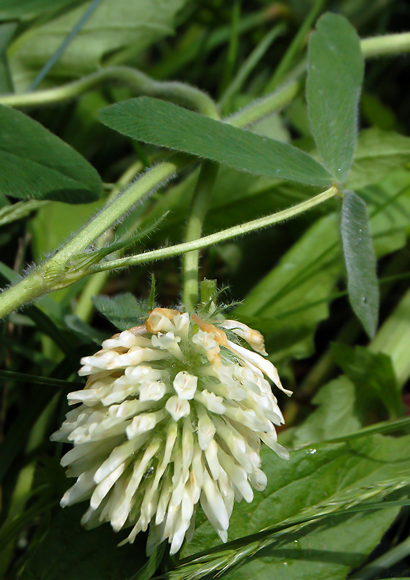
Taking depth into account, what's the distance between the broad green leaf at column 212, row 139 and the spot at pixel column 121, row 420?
approx. 1.3 inches

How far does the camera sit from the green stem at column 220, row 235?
approx. 3.3 inches

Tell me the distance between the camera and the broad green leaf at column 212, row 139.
approx. 3.5 inches

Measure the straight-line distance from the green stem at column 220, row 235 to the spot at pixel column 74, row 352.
approx. 1.1 inches

